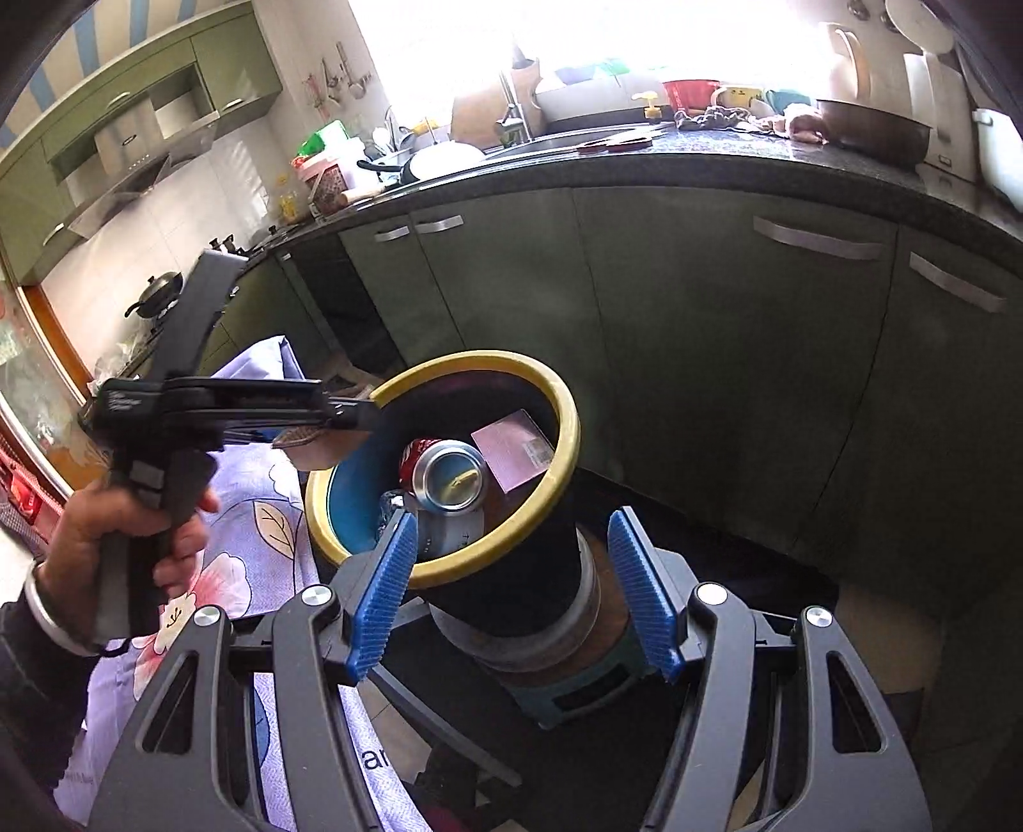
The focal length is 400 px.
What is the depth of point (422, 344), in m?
1.11
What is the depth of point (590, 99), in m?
0.77
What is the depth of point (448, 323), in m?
0.93
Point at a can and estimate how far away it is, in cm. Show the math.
Location: (449, 472)
Edge pixels: (411, 475), (487, 479)
Size in pixels = √((487 − 411)² + (479 − 475)²) = 76 px
Real size ≈ 6.5 cm
Depth = focal length × real size / size in pixels = 400 × 6.5 / 76 = 34.2 cm
